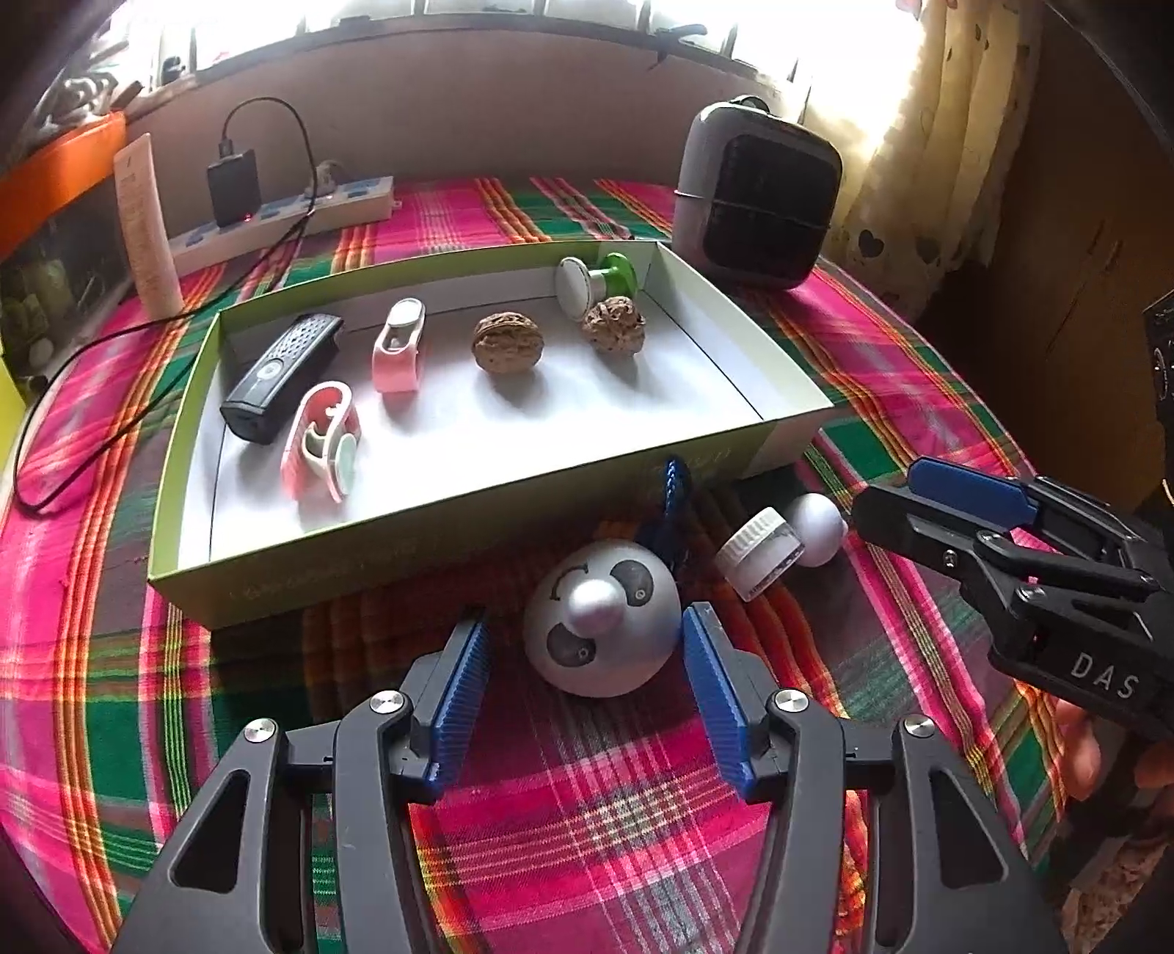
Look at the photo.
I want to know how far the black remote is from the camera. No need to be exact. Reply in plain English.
The depth is 139 mm.
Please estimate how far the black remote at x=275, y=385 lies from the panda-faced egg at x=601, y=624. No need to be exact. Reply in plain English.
Roughly 146 mm in a straight line.
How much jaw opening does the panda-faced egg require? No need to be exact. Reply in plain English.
Around 44 mm across.
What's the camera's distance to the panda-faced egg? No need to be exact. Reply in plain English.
That's 108 mm.
